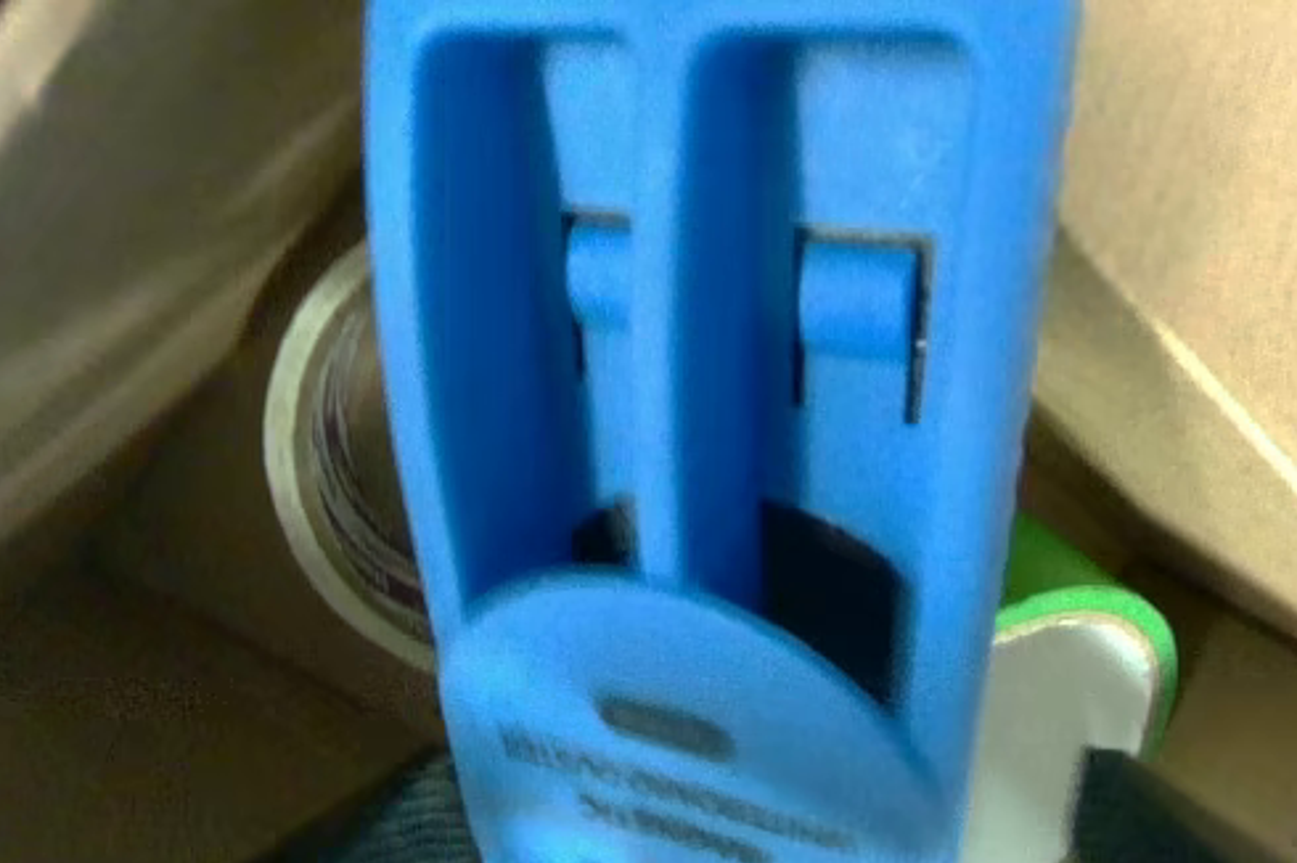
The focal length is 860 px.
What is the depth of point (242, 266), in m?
0.125
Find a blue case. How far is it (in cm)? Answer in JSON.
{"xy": [710, 197], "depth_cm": 5.8}
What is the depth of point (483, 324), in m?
0.069
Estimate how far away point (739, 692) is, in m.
0.067
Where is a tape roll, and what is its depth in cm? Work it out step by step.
Position in the image: (334, 485)
Endpoints: (306, 296), (362, 636)
Span in pixels = sqrt((362 - 306)^2 + (636 - 296)^2) = 345 px
Real span ≈ 5.8 cm
Depth = focal length * real span / span in pixels = 860 * 5.8 / 345 = 14.5 cm
